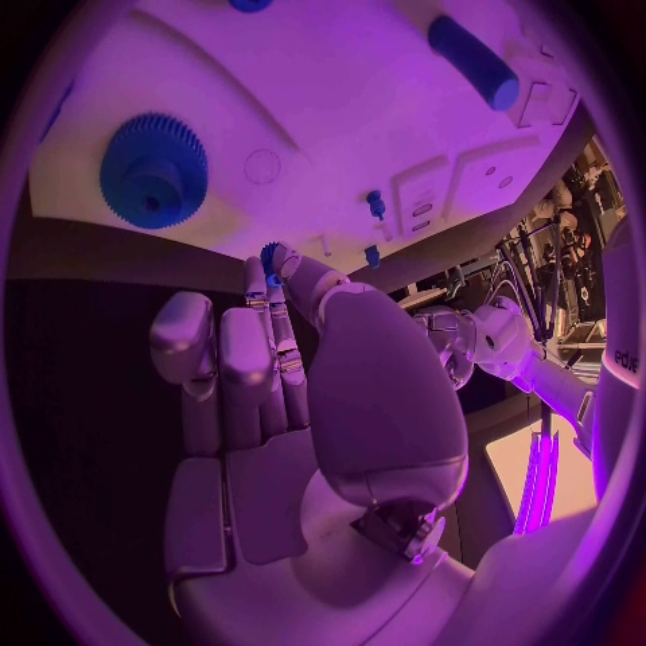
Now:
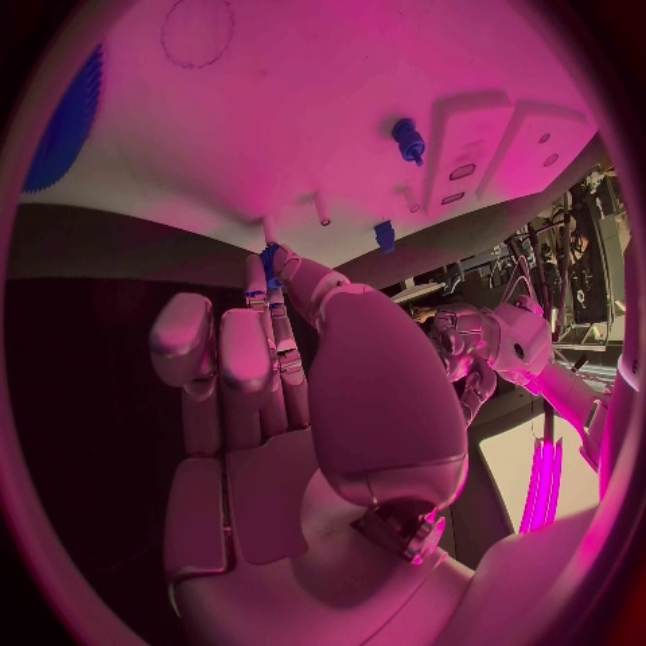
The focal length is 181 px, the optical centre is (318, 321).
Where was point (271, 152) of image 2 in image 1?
[294, 219]
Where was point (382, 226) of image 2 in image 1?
[370, 249]
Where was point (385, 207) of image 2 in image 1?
[371, 236]
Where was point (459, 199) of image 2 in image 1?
[427, 225]
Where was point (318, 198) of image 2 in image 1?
[323, 239]
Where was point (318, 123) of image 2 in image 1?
[320, 203]
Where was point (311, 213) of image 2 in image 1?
[318, 246]
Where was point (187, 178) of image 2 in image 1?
[245, 231]
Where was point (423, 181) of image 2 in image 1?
[395, 218]
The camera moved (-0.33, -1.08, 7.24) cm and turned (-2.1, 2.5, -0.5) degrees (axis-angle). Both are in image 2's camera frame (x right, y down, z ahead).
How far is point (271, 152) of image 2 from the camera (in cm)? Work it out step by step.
Match in image 1: (294, 219)
Lens distortion: too large to triangulate
Depth by eye ~ 7.4 cm
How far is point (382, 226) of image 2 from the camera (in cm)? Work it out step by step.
Match in image 1: (370, 249)
Lens distortion: too large to triangulate
Depth by eye ~ 17.3 cm
